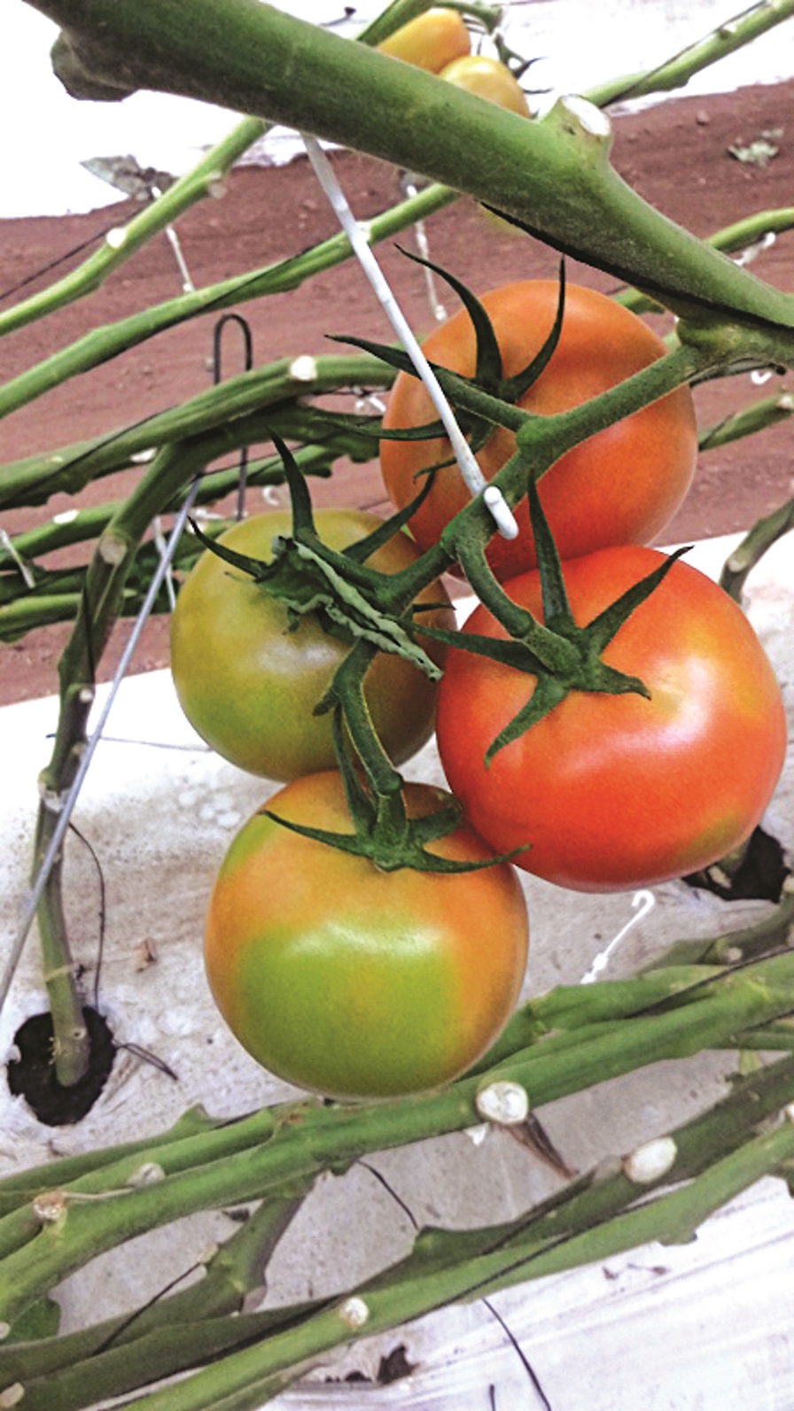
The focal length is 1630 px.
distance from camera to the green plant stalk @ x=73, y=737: 559 millimetres.
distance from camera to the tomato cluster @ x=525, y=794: 380 millimetres.
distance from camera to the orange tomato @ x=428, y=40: 769 millimetres.
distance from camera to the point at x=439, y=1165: 608 millimetres.
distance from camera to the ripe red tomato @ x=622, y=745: 374 millimetres.
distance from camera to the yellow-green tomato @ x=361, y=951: 389 millimetres.
